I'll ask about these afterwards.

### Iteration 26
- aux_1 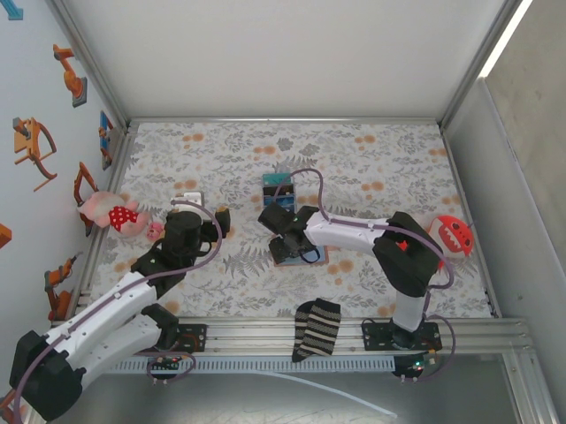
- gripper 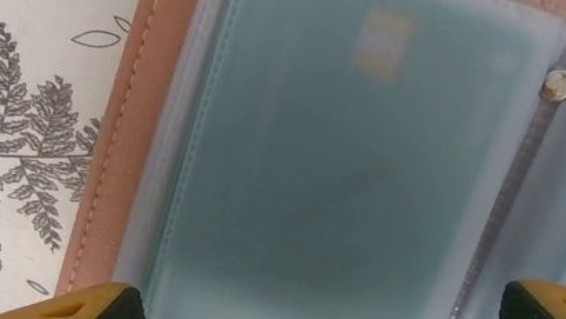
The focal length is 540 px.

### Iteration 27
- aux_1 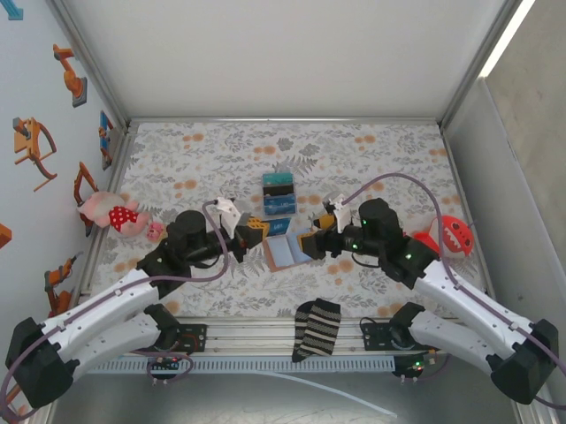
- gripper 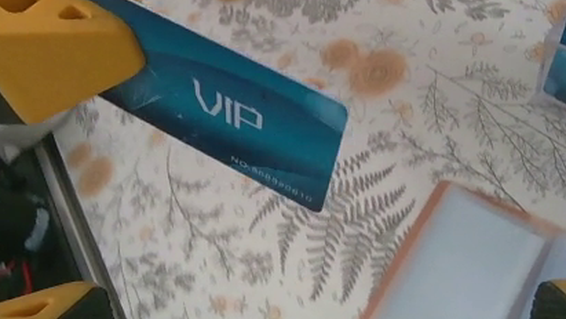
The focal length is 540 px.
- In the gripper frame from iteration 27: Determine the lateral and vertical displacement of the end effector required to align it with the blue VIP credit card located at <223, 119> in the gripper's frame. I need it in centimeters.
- 2.7 cm to the left, 0.5 cm up.
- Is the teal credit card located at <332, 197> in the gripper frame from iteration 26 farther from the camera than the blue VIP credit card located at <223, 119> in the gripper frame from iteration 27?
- No.
